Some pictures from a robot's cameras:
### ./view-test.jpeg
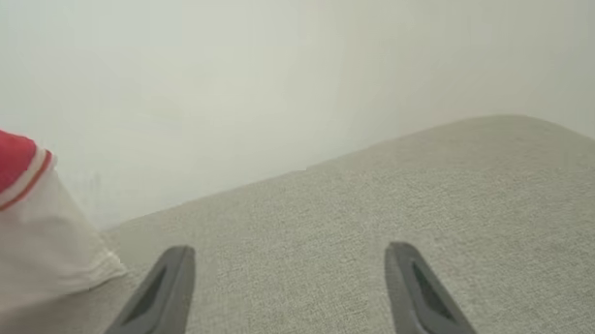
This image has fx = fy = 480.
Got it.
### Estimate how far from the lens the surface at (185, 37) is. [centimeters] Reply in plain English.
Close to 55.8 cm.

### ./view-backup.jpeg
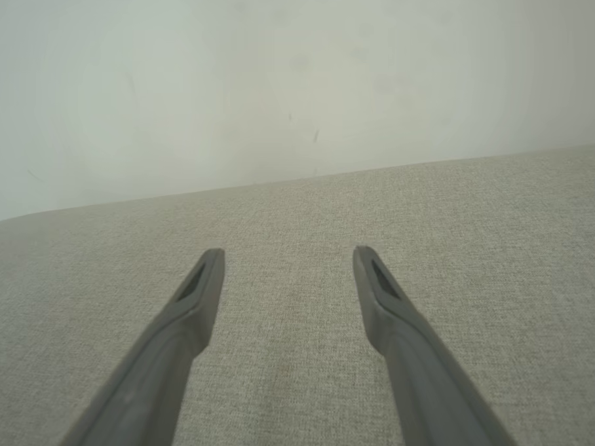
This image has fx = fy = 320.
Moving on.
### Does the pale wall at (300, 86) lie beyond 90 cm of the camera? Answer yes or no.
no

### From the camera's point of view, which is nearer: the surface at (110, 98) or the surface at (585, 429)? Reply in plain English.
The nearer one is the surface at (585, 429).

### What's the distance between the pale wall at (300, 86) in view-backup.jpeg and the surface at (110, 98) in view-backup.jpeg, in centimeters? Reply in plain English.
Approximately 31.5 cm.

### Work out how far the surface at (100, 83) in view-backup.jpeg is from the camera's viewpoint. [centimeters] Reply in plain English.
Roughly 52.4 cm from the viewpoint.

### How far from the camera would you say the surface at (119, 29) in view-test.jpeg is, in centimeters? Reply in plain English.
Roughly 54.5 cm.

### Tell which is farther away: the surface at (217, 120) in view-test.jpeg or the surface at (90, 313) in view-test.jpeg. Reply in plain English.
The surface at (217, 120) in view-test.jpeg, by depth.

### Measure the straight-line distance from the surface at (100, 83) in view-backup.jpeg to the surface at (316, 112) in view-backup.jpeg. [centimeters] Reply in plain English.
Close to 35.1 cm.

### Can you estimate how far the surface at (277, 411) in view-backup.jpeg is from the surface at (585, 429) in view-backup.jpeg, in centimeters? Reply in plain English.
roughly 11.8 cm

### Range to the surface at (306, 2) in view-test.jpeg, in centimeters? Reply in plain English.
56.5 cm from the camera.

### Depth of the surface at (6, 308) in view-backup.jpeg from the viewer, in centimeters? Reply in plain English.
Around 25.0 cm.

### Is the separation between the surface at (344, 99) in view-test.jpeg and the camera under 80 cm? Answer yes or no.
yes

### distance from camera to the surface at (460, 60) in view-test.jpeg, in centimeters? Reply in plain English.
60.8 cm from the camera.

